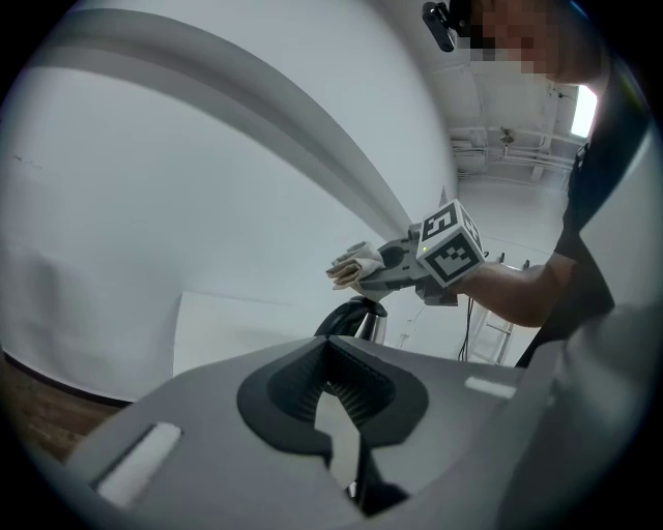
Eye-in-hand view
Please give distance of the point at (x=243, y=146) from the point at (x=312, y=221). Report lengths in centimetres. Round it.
39 centimetres
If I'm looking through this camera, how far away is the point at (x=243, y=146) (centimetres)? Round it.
41 centimetres
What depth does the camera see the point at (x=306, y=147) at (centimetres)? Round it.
54 centimetres
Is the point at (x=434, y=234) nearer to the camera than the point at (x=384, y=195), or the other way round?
the point at (x=434, y=234)
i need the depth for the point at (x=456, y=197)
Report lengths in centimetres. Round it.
194 centimetres
